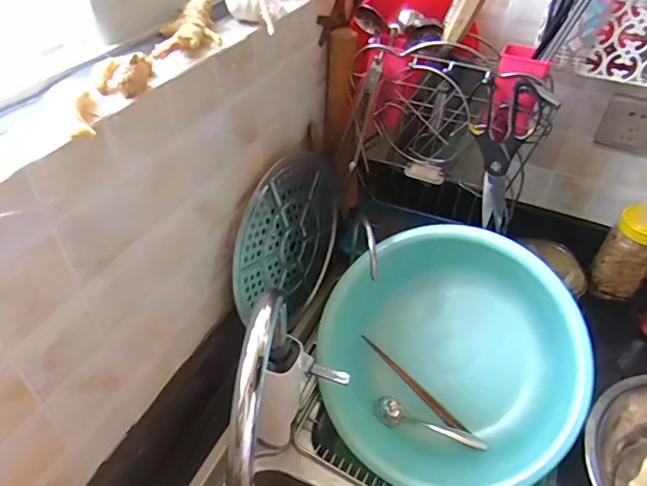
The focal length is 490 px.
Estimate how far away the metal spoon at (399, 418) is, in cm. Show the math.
Opposite edges: (376, 401), (485, 450)
Physical size across the view ≈ 19.3 cm
Size in the image = √((485 - 376)² + (450 - 401)²) = 120 px
Distance = focal length × physical size / size in the image = 490 × 19.3 / 120 = 78.8 cm
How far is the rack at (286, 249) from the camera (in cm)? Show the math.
Opposite edges: (297, 153), (248, 323)
Physical size across the view ≈ 27.2 cm
Size in the image = √((297 - 248)² + (323 - 153)²) = 177 px
Distance = focal length × physical size / size in the image = 490 × 27.2 / 177 = 75.3 cm
